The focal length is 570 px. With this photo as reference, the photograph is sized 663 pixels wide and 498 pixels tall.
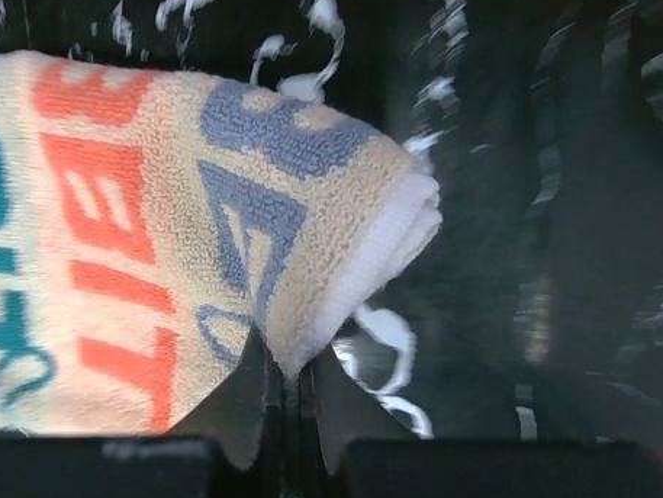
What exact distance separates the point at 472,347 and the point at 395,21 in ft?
0.39

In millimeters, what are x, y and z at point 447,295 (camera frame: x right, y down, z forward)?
(42, 17, 210)

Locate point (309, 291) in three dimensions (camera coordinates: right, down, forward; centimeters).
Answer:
(-0.5, 0.9, 12.4)

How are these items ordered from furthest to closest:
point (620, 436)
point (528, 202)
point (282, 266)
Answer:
point (620, 436) > point (528, 202) > point (282, 266)

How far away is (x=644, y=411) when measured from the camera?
0.745 feet

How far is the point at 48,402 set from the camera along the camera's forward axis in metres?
0.20

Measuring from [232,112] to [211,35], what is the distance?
48 mm

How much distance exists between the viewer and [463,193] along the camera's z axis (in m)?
0.20

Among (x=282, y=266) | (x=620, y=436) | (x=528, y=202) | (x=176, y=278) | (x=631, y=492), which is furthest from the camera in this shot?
(x=620, y=436)

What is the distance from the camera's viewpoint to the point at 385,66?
0.613 ft

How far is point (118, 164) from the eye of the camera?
0.545ft

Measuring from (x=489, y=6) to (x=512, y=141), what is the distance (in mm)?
43

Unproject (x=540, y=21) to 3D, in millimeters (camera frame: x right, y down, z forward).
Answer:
(66, -72, 185)

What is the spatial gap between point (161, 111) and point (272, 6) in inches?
2.07

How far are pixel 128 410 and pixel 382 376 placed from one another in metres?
0.09

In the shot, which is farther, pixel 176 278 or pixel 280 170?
pixel 176 278

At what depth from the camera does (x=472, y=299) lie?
21.1 centimetres

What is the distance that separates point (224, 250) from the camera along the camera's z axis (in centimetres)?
15.8

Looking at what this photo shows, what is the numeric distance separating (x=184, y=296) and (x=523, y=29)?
136 millimetres

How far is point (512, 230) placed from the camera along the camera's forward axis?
204 millimetres

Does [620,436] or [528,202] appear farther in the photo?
[620,436]

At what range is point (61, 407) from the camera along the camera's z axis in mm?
198

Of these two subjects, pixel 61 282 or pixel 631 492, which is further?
pixel 61 282
